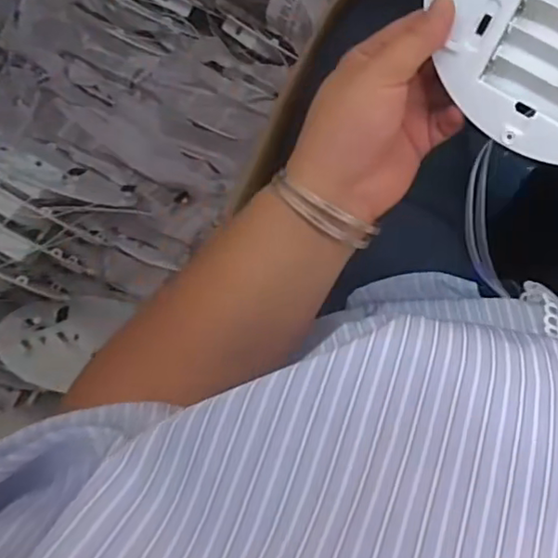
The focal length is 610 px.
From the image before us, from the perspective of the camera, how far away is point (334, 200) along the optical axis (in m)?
0.284

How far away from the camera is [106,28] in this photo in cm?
62.1

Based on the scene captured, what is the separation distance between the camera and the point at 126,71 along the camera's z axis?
25.00 inches

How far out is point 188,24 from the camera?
630 millimetres

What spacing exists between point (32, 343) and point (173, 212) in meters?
0.163

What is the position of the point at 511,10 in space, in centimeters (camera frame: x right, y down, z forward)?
(10.9, -12.7, 25.9)

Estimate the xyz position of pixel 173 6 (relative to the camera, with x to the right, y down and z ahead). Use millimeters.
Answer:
(-107, -282, 627)

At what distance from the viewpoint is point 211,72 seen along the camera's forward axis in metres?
0.626

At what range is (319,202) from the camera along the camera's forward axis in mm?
282

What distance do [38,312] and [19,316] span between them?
0.052 ft

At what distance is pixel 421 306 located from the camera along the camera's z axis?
348mm

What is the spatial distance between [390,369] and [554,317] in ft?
0.337

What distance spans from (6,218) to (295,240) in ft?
1.207

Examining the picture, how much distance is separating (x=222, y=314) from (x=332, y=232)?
0.072 metres

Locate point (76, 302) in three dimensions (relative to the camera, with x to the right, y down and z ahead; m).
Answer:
(-0.185, 0.014, 0.662)

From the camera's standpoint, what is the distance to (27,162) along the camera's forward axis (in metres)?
0.629

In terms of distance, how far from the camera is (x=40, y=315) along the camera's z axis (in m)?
0.631
